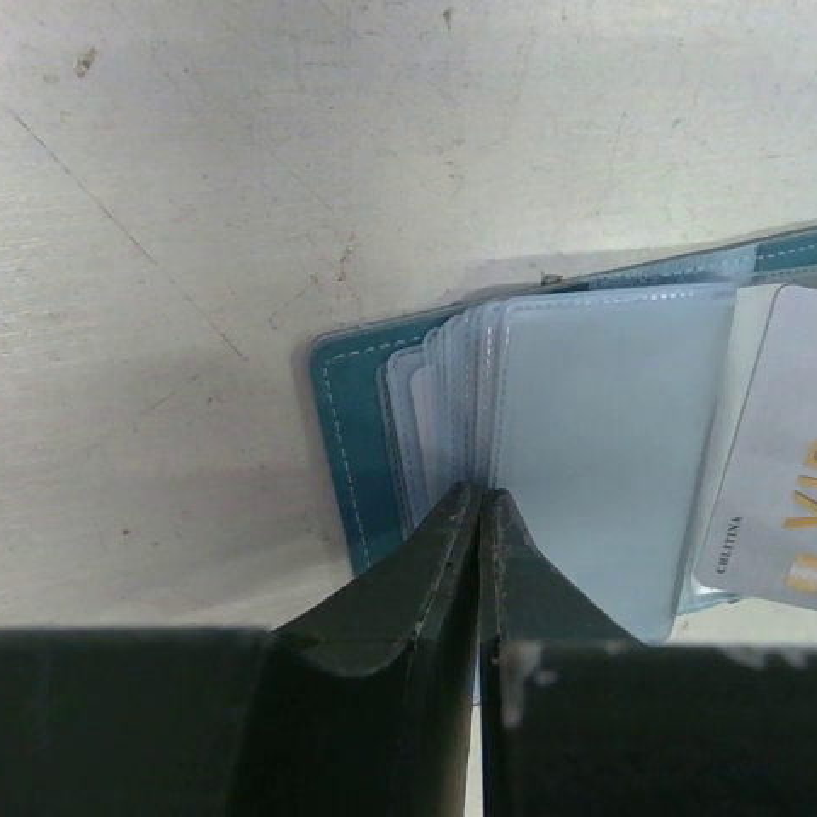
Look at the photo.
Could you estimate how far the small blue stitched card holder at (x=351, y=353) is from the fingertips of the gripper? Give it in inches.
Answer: 1.5 in.
